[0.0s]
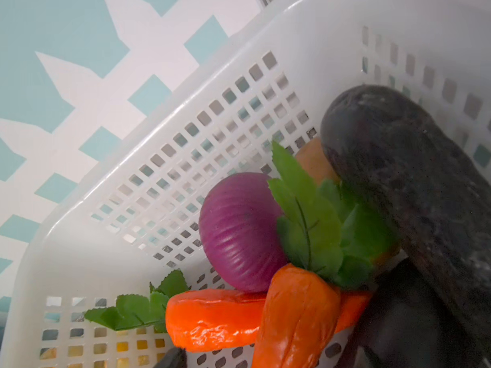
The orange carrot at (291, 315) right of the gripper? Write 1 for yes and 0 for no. 1
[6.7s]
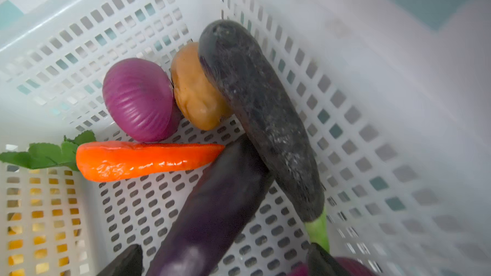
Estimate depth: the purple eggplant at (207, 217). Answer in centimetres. 13.0 centimetres
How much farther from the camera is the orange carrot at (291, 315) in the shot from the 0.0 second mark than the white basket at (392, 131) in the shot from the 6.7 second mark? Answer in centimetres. 4.1 centimetres
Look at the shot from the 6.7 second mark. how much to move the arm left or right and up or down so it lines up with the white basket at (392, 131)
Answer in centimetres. 7.1 centimetres to the right / 6.0 centimetres up
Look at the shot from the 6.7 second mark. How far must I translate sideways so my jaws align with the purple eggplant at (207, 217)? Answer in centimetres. 1.0 centimetres to the left
